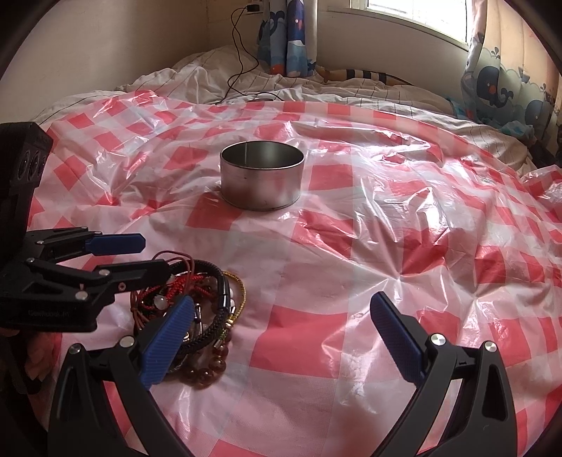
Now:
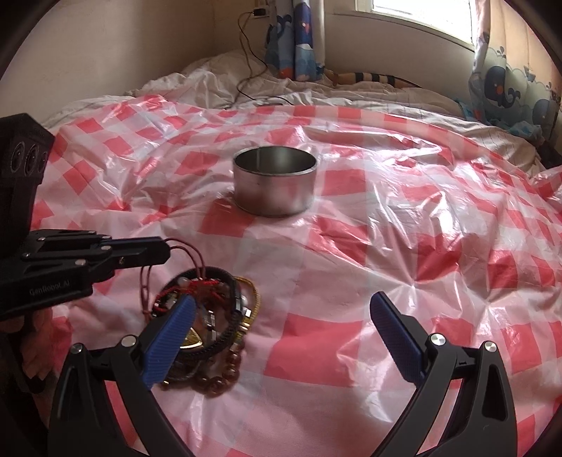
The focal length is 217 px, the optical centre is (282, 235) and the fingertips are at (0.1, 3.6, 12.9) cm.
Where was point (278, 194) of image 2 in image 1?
[265, 188]
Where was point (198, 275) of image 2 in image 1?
[187, 270]
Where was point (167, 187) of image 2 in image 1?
[156, 182]
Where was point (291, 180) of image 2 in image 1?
[277, 174]
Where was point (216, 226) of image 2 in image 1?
[203, 220]
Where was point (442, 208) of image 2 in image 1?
[429, 204]
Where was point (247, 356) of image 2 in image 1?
[233, 347]
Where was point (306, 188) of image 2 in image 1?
[293, 182]
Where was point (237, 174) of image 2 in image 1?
[224, 168]
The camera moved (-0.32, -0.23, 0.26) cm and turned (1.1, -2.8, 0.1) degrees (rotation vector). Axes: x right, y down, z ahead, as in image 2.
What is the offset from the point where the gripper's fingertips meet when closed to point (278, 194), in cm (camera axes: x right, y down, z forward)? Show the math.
Match in image 1: (265, 188)
Lens distortion: small
Corrected for the turn = (265, 188) rotated by (-1.1, 2.8, -0.1) degrees = (276, 192)
Shift in x = 276 - 278 = -2 px, too small to triangulate
Depth by eye ≈ 21.6 cm
Right of the camera = (x - centre x) * depth / focal length = (278 - 282) * 21.6 / 217 = -0.4 cm
Down from the camera = (y - centre y) * depth / focal length = (194 - 235) * 21.6 / 217 = -4.1 cm
From the fingertips = (right, down, depth) - fingertips = (-0.4, -4.1, 21.6) - (0.1, 3.6, 12.9) = (-0.5, -7.7, 8.7) cm
Is that point where the fingertips would close? no
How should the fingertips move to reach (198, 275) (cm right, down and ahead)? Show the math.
Match in image 1: (187, 270)
Lens distortion: small
Corrected for the turn = (187, 270) rotated by (-1.1, 2.8, -0.1) degrees = (199, 274)
Shift in x = 199 - 198 = 1 px, too small to triangulate
Depth by eye ≈ 16.2 cm
Right of the camera ≈ -6.7 cm
Down from the camera ≈ 3.2 cm
From the fingertips = (right, down, depth) - fingertips = (-6.7, 3.2, 16.2) - (0.1, 3.6, 12.9) = (-6.8, -0.4, 3.3) cm
Is that point where the fingertips would close? no
